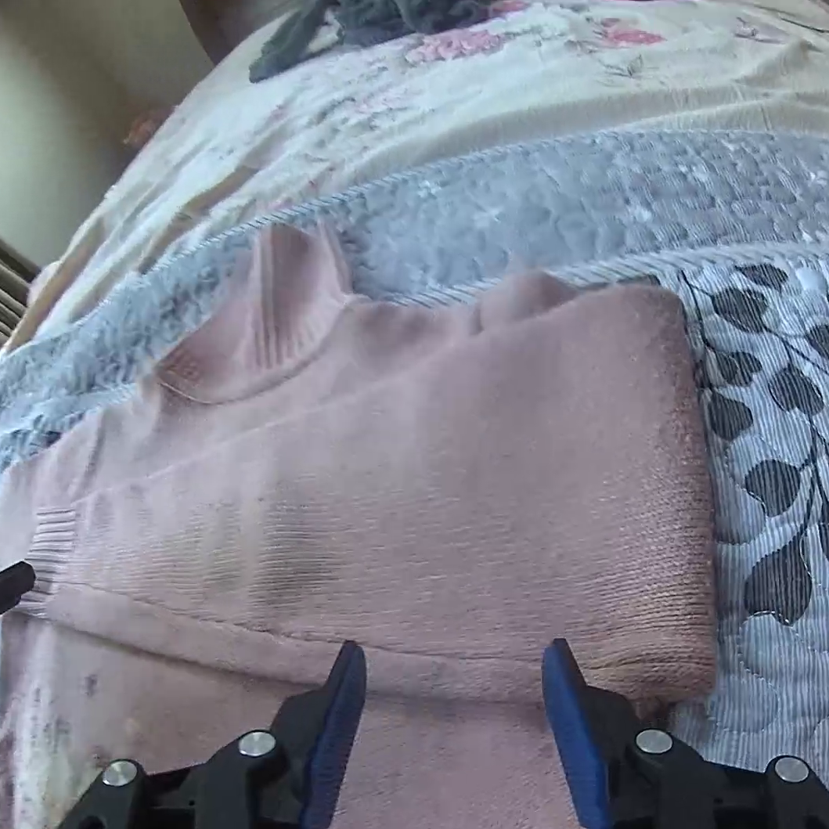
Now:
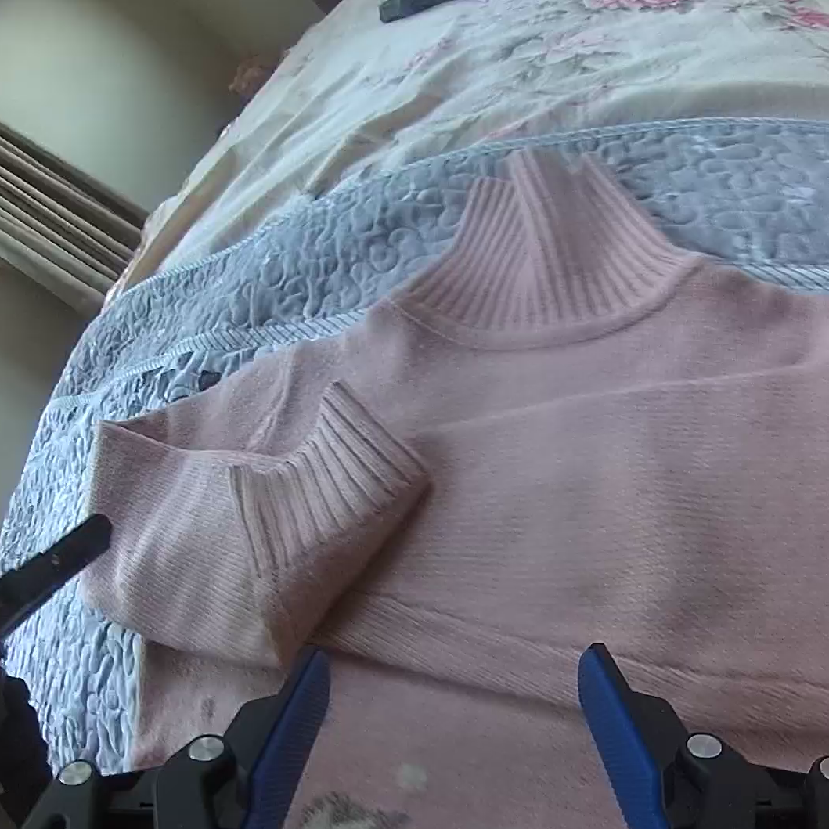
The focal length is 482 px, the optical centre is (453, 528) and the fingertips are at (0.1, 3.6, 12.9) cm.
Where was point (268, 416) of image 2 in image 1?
[81, 468]
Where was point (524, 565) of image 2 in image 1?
[195, 565]
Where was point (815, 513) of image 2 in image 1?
[387, 500]
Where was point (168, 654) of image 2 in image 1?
[14, 657]
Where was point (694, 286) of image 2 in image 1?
[344, 326]
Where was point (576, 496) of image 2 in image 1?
[227, 510]
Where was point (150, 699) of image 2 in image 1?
[4, 695]
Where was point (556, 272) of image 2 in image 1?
[261, 332]
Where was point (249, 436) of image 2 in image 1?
[69, 485]
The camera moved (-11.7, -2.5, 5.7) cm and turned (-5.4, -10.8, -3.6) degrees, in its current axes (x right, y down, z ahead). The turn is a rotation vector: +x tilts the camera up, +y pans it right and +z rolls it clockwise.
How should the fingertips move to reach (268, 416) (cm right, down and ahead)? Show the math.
Match in image 1: (81, 468)
Lens distortion: too large to triangulate
Depth by eye ~ 29.1 cm
Right of the camera ~ -12.0 cm
Down from the camera ~ -7.3 cm
Offset = (right, down, depth) - fingertips = (-12.0, -7.3, 29.1) - (0.1, 3.6, 12.9) = (-12.1, -10.9, 16.2) cm
Is that point where the fingertips would close? no
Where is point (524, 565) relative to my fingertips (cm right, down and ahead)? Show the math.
Match in image 1: (195, 565)
Lens distortion: too large to triangulate
Depth by eye ~ 18.8 cm
Right of the camera = (x - centre x) * depth / focal length = (524 - 453) * 18.8 / 482 = 2.8 cm
Down from the camera = (y - centre y) * depth / focal length = (565 - 528) * 18.8 / 482 = 1.4 cm
Offset = (right, down, depth) - fingertips = (2.8, 1.4, 18.8) - (0.1, 3.6, 12.9) = (2.7, -2.2, 5.9) cm
Is that point where the fingertips would close? no
